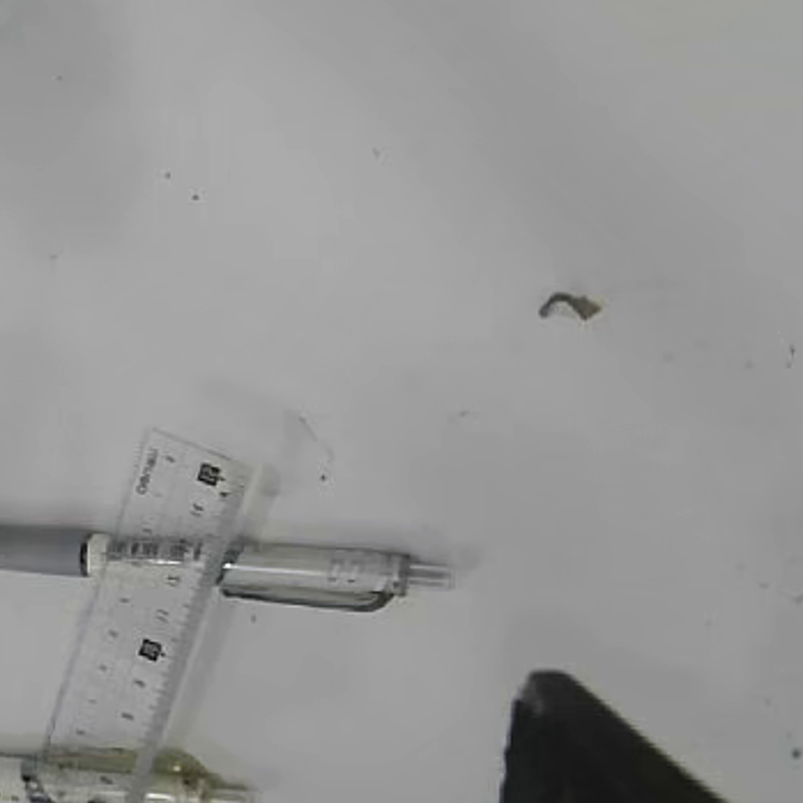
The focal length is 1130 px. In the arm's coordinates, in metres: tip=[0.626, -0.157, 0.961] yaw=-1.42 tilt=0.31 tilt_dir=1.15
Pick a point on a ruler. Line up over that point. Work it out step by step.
Ruler: pixel (185, 493)
Where the gripper would land: (402, 404)
Error right in the image ~ -0.056 m
Error up in the image ~ -0.026 m
Image right, in the arm's axes = (cos(yaw), sin(yaw)) = (cos(-1.42), sin(-1.42)) = (0.150, -0.989)
Image up, in the arm's axes = (-sin(yaw), cos(yaw)) = (0.989, 0.150)
Move = error right * image right + error up * image up = -0.056 * (0.150, -0.989) + (-0.026) * (0.989, 0.150) = (-0.034, 0.051) m
Target = tip + move = (0.626, -0.157) + (-0.034, 0.051) = (0.592, -0.106) m
Distance to move = sqrt((-0.034)**2 + 0.051**2) = 0.061 m
Lined up before moving (within 0.02 m)? 0.061 >= 0.02, so no
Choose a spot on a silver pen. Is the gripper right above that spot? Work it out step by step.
Silver pen: pixel (83, 781)
Where the gripper would land: (402, 404)
Error right in the image ~ -0.082 m
Error up in the image ~ -0.107 m
Image right, in the arm's axes = (cos(yaw), sin(yaw)) = (cos(-1.42), sin(-1.42)) = (0.150, -0.989)
Image up, in the arm's axes = (-sin(yaw), cos(yaw)) = (0.989, 0.150)
Move = error right * image right + error up * image up = -0.082 * (0.150, -0.989) + (-0.107) * (0.989, 0.150) = (-0.118, 0.065) m
Target = tip + move = (0.626, -0.157) + (-0.118, 0.065) = (0.508, -0.092) m
Distance to move = sqrt((-0.118)**2 + 0.065**2) = 0.135 m
Lined up (within 0.02 m)? 0.135 >= 0.02, so no
